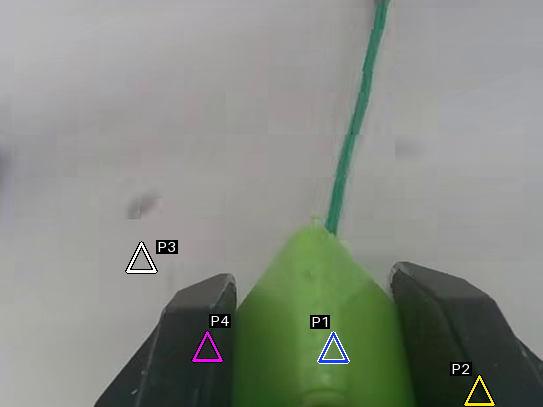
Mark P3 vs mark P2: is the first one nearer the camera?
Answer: no
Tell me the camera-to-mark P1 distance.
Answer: The camera is 72mm from mark P1.
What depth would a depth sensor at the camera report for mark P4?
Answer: Roughly 66mm.
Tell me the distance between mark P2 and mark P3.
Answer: I get 76mm.
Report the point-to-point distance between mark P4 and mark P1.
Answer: Looks like 18mm.
